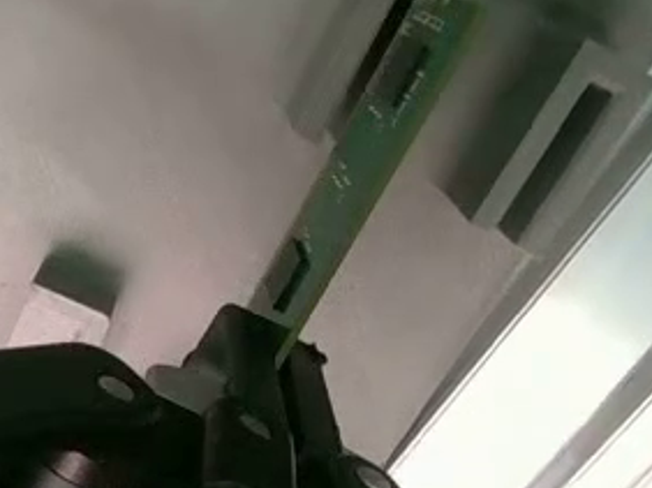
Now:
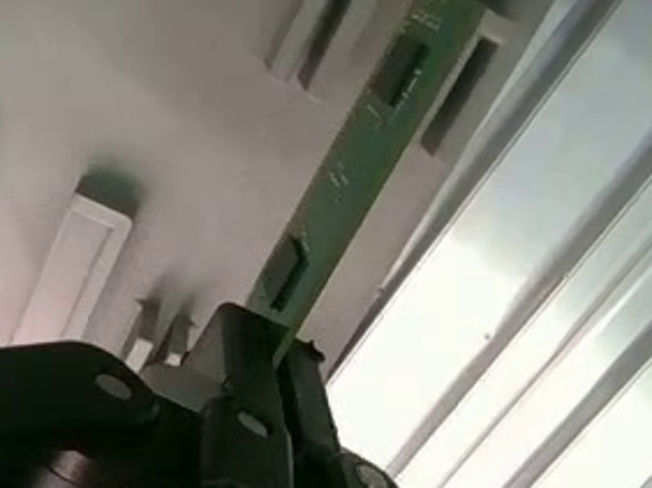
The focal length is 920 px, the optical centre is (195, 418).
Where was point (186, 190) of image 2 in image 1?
[181, 275]
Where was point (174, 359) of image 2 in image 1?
hidden
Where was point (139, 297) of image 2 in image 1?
hidden
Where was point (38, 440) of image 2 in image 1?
on the gripper
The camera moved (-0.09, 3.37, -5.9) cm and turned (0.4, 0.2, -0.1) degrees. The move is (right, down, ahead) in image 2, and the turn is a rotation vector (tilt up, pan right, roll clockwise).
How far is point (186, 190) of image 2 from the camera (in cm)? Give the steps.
Same point in image 1: (181, 275)
Lens distortion: small
Corrected for the turn = (181, 275) rotated by (-0.4, -0.2, 0.1) degrees = (178, 282)
Parallax in y = 282 − 190 = 92 px
Pixels from centre = 282 − 418 = -136 px
Depth = (focal length × move down − pixels from centre × move ahead) / parallax = (920 × 3.37 − (-136) × (-5.9)) / 92 = (3100.4 − 802.4) / 92 = 2298 / 92 = 25.0 cm
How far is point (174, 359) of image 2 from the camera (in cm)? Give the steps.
Same point in image 1: hidden, so can't triangulate
Estimated depth ≈ 27.0 cm
